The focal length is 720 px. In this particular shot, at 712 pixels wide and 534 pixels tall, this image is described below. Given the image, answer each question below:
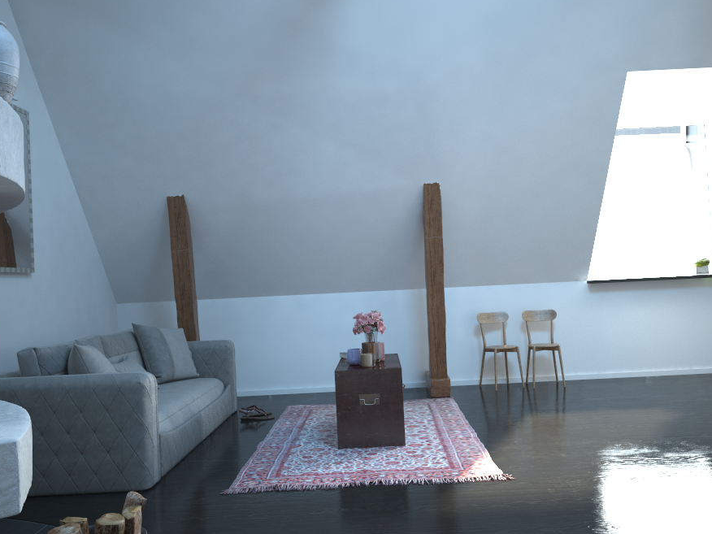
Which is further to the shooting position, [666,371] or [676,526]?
[666,371]

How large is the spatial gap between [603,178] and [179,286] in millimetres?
3822

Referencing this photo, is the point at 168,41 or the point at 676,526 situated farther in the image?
the point at 168,41

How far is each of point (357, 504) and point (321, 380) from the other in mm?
3620

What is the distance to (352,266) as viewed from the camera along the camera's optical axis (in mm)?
6793

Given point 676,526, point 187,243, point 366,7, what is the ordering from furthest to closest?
point 187,243, point 366,7, point 676,526

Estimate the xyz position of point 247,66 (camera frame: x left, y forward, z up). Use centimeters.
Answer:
(83, 553, 153)

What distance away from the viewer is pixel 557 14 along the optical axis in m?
5.28

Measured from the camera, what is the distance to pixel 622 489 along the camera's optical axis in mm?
3377

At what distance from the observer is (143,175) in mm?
6142

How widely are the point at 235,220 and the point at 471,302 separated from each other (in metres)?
2.38

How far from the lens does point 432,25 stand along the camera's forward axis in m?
5.33

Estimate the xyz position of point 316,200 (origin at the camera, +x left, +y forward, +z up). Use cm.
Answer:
(34, 632, 58)

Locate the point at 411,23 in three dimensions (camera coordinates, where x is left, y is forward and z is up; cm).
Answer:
(-41, 532, 181)

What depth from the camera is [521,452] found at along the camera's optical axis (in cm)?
420

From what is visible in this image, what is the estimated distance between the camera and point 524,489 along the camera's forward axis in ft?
11.4

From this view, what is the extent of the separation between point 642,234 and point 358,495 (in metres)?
21.0

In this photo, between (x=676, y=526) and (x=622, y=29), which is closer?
(x=676, y=526)

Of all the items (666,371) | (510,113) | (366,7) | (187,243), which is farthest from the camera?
(666,371)

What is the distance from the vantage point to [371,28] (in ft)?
17.5

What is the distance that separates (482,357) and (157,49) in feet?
12.8

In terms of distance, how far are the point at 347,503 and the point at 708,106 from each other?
5582mm

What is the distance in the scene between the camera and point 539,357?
6930 mm
